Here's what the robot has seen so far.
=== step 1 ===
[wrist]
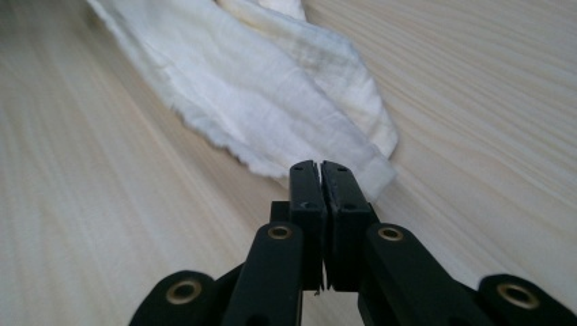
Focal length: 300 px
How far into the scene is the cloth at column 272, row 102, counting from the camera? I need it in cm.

17.3

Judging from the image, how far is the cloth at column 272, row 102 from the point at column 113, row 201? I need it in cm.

10.2

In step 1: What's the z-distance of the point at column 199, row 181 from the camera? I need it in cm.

16.0

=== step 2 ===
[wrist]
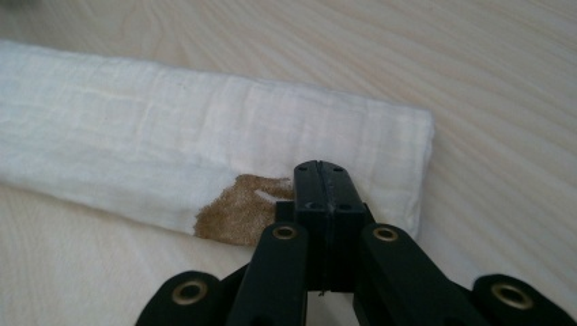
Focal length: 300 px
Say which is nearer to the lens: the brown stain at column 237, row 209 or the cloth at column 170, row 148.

brown stain

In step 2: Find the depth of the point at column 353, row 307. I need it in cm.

7.8

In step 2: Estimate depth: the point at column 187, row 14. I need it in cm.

18.5

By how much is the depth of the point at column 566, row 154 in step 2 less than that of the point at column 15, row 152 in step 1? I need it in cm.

5.6

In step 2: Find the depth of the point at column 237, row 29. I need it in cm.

17.5

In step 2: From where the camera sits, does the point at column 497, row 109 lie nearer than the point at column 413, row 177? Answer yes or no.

No.

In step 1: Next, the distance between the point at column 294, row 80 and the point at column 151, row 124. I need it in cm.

9.2

